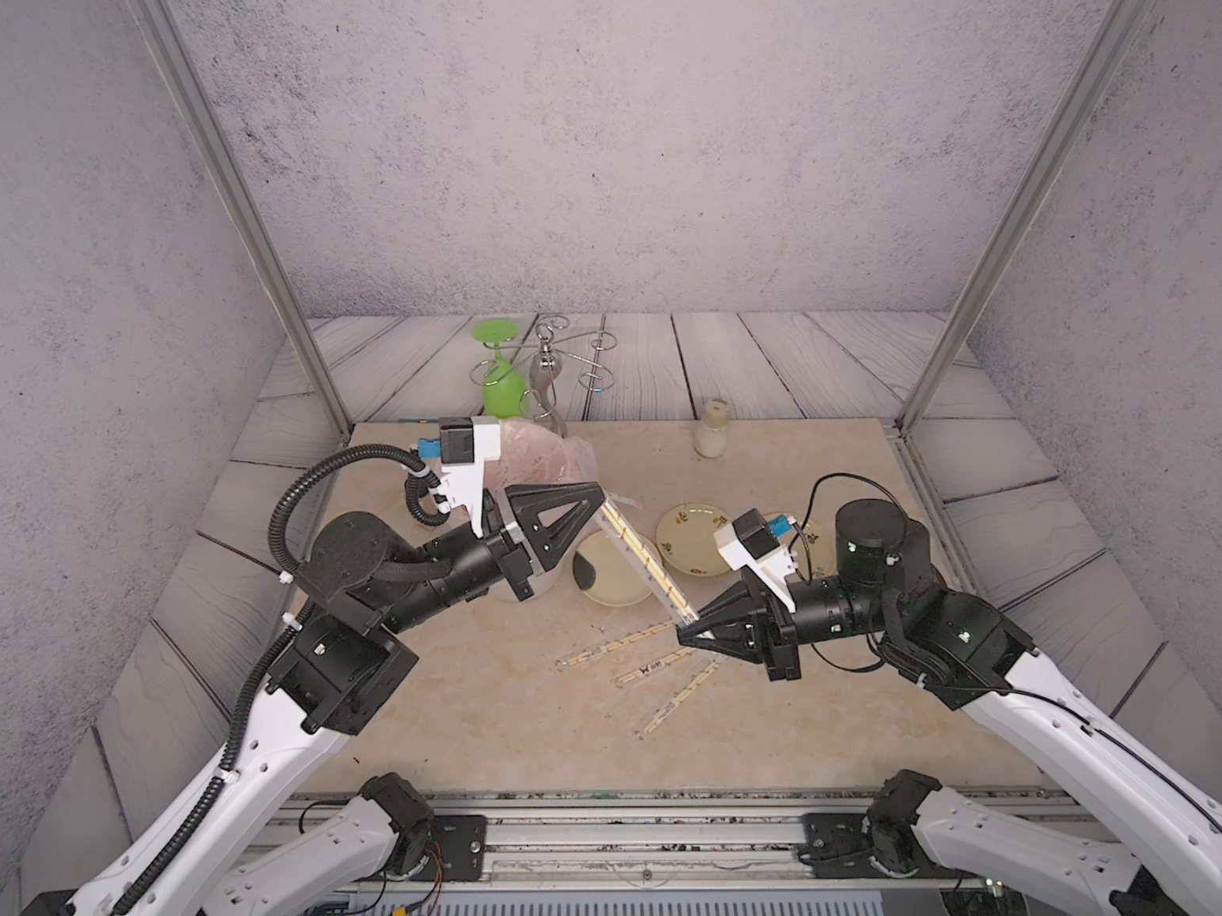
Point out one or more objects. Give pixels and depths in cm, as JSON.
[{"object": "chrome cup holder stand", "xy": [548, 351], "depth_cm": 92.4}, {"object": "white shaker bottle beige cap", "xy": [711, 438], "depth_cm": 116.6}]
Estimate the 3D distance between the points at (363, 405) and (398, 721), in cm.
66.2
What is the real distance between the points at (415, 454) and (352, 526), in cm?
7.1
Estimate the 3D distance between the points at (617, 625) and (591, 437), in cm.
42.7
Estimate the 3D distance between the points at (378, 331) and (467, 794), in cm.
79.0
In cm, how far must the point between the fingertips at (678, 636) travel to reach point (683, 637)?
0.7
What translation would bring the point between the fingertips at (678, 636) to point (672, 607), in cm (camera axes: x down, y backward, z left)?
-3.1, 1.1, 0.7
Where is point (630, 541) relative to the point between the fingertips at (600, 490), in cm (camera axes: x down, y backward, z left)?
4.5, -1.6, -2.7
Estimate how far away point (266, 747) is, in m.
0.422
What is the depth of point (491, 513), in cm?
47.4
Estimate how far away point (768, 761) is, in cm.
81.9
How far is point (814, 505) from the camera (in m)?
0.495
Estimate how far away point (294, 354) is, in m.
1.094
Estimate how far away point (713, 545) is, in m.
0.521
